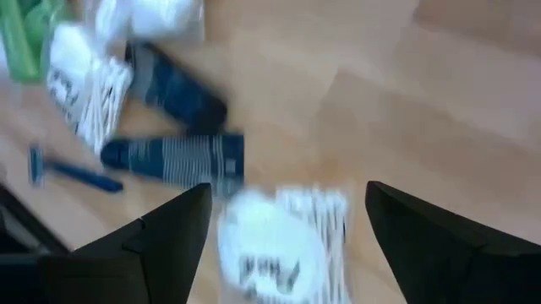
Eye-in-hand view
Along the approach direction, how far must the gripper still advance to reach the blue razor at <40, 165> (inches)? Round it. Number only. 6
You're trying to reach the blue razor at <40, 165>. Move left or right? left
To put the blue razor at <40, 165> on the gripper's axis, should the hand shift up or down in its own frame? down
